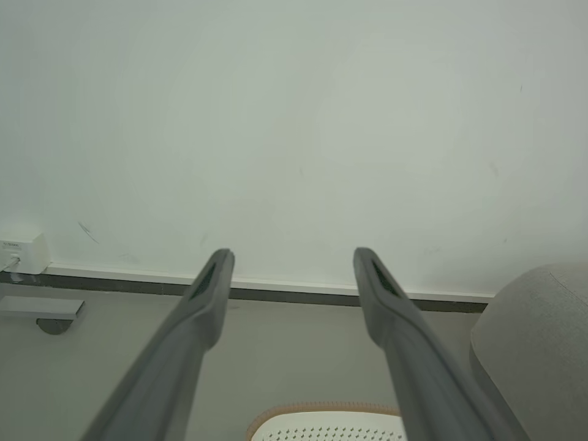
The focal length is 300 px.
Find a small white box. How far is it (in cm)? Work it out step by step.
Location: (20, 244)
Opposite edges: (16, 230), (27, 273)
Size in pixels = sqrt((27 - 16)^2 + (273 - 230)^2) = 44 px
Physical size: about 10.1 cm
Distance from the camera = focal length * physical size / size in pixels = 300 * 10.1 / 44 = 68.9 cm
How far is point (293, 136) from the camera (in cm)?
60.2
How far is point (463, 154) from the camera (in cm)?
64.0
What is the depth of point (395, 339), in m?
0.074
